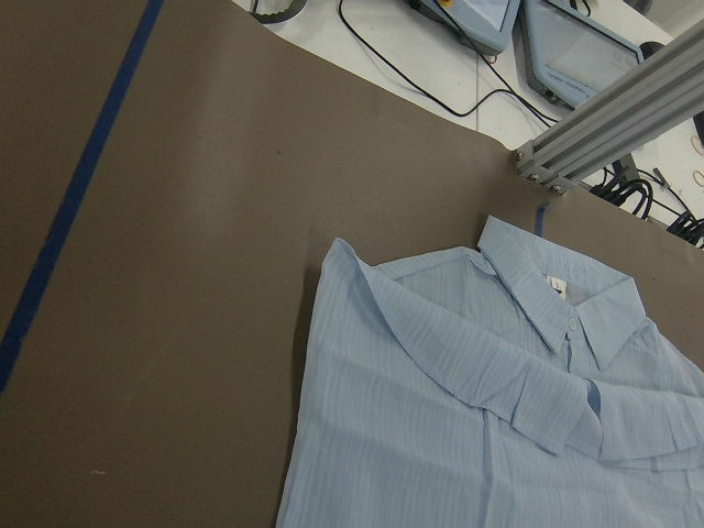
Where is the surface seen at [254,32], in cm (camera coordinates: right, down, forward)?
(-8.3, -19.9, 43.4)

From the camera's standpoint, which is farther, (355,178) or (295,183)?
(355,178)

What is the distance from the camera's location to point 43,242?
0.300 metres

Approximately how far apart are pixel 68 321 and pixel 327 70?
300 millimetres

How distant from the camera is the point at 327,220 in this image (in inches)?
15.80

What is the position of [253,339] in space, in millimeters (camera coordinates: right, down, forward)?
(-66, 48, 340)

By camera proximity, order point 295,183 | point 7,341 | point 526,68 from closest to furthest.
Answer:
point 7,341 < point 295,183 < point 526,68

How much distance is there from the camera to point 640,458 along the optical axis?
47.4 centimetres

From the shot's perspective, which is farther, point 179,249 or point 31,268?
point 179,249

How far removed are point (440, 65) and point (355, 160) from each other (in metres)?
0.356

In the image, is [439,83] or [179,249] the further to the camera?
[439,83]

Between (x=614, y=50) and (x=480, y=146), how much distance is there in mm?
601

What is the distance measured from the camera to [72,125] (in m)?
0.332

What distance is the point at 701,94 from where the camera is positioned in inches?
16.14

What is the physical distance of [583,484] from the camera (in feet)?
1.410

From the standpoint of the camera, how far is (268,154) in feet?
1.304

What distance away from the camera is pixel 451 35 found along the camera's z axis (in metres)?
0.751

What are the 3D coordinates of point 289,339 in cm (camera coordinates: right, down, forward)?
(-4.3, 5.0, 35.2)

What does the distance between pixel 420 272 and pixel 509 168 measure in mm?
181

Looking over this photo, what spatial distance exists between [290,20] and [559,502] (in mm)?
574

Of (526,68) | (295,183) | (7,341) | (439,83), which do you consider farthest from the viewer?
(526,68)

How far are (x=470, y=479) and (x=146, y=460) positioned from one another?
0.228 meters

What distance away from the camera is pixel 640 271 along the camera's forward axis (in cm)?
58.2
